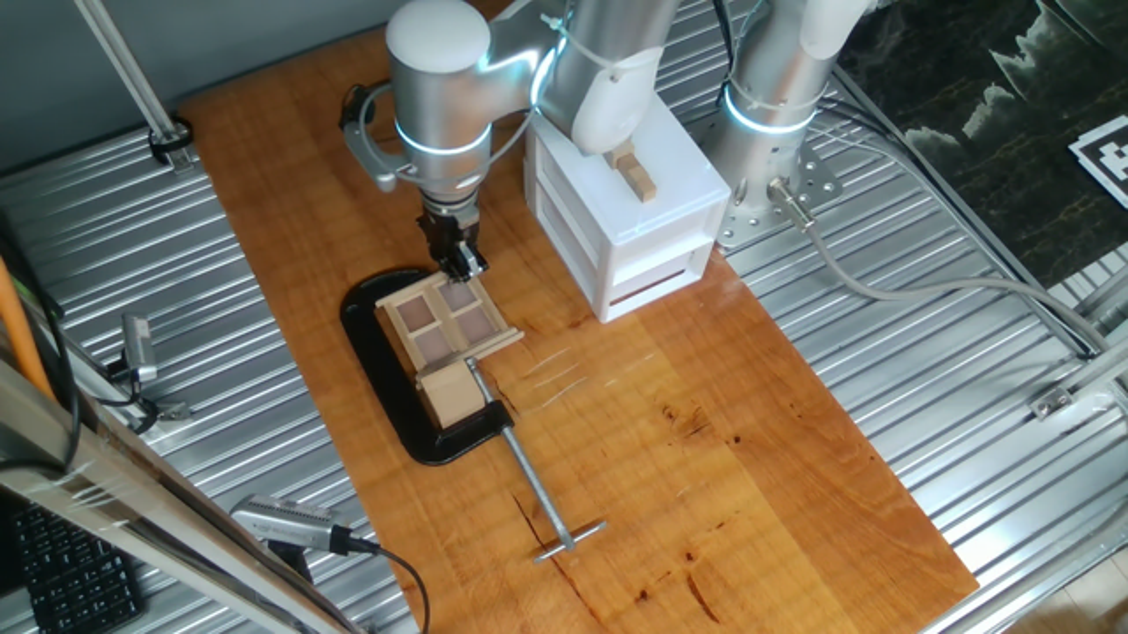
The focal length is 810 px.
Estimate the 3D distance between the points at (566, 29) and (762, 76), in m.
0.332
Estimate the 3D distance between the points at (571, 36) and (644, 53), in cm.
7.1
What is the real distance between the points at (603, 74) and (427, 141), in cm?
19.5
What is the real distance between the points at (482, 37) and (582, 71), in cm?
9.8
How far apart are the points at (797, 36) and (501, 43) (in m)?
0.382
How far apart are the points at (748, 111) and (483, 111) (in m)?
0.415
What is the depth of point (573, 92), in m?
0.777
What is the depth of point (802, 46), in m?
0.953
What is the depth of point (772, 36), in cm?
96.9
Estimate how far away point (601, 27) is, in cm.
72.7
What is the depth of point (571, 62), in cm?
76.8
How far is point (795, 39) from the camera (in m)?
0.948
